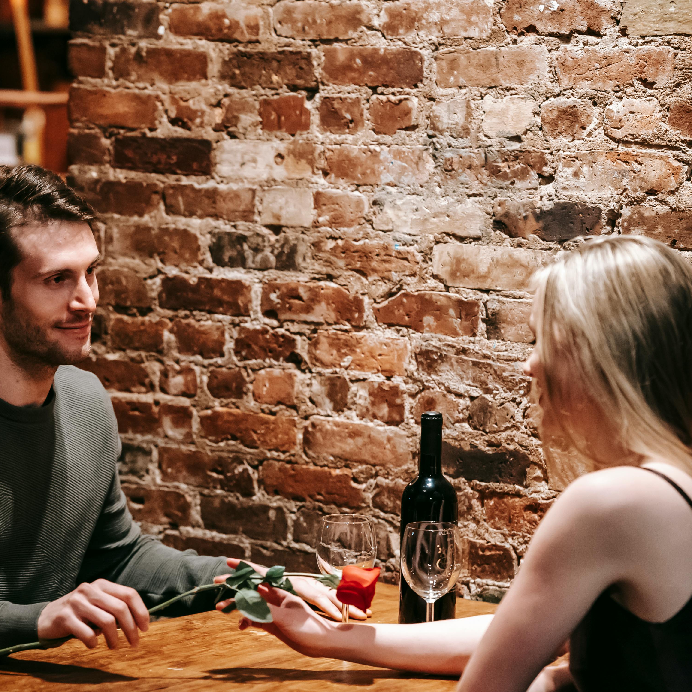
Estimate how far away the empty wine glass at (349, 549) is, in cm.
521.4
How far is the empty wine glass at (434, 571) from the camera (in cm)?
509.1
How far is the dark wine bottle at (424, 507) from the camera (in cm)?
530.0
